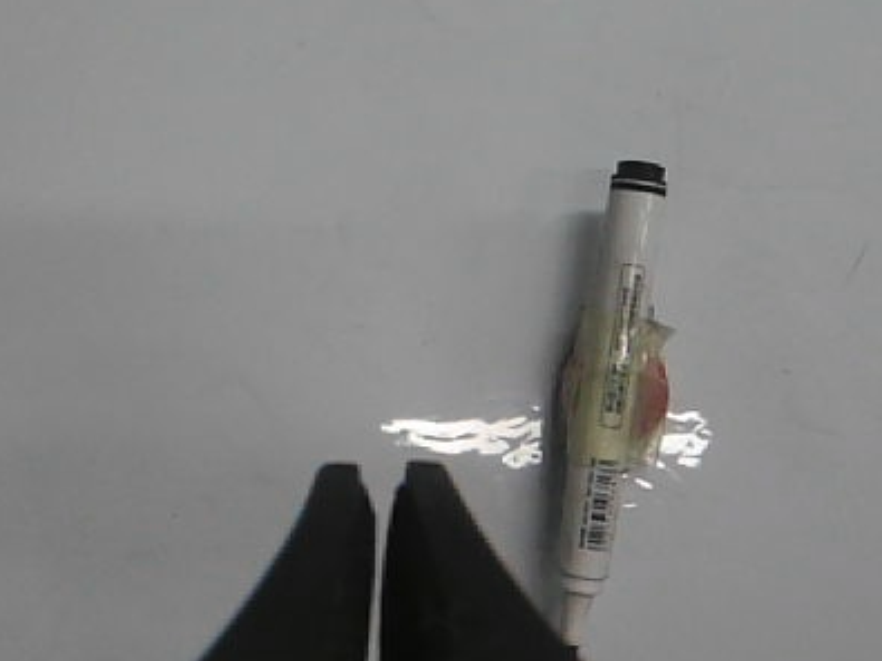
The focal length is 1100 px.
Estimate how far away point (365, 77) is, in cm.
32.1
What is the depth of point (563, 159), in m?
0.32
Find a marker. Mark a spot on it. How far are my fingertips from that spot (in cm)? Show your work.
Where the fingertips would meet: pixel (379, 542), depth ~ 11.6 cm
Marker: pixel (612, 385), depth ~ 29.4 cm
Ahead = object depth - fingertip depth = 29.4 - 11.6 = 17.8 cm
Right of the fingertips ~ 6.2 cm
Down from the fingertips ~ 0.9 cm
Straight-line distance = sqrt(ahead**2 + right**2 + down**2) = sqrt(17.8**2 + 6.2**2 + 0.9**2) = 18.9 cm
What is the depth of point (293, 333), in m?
0.31
